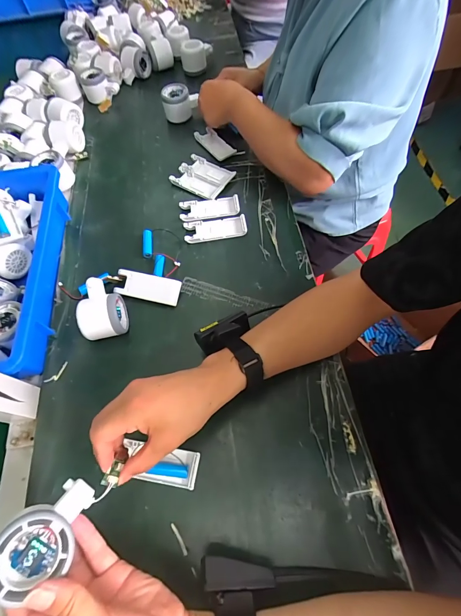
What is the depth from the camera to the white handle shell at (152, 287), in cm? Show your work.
Opposite edges: (118, 274), (181, 288)
Real size across the line of sight ≈ 9.8 cm
Size in pixels = sqrt((181 - 118)^2 + (288 - 274)^2) = 65 px
Focal length ≈ 310 px
Depth = focal length * real size / size in pixels = 310 * 9.8 / 65 = 46.7 cm
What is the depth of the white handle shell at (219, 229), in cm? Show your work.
Opposite edges: (184, 236), (246, 226)
Real size across the line of sight ≈ 10.8 cm
Size in pixels = sqrt((246 - 184)^2 + (236 - 226)^2) = 63 px
Depth = focal length * real size / size in pixels = 310 * 10.8 / 63 = 53.1 cm
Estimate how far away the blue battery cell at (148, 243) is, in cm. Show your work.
Opposite edges: (147, 229), (147, 258)
Real size across the line of sight ≈ 4.9 cm
Size in pixels = 258 - 229 = 29 px
Depth = focal length * real size / size in pixels = 310 * 4.9 / 29 = 52.4 cm
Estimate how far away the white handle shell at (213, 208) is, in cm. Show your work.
Opposite edges: (180, 214), (239, 206)
Real size across the line of sight ≈ 10.6 cm
Size in pixels = sqrt((239 - 180)^2 + (214 - 206)^2) = 60 px
Depth = focal length * real size / size in pixels = 310 * 10.6 / 60 = 54.8 cm
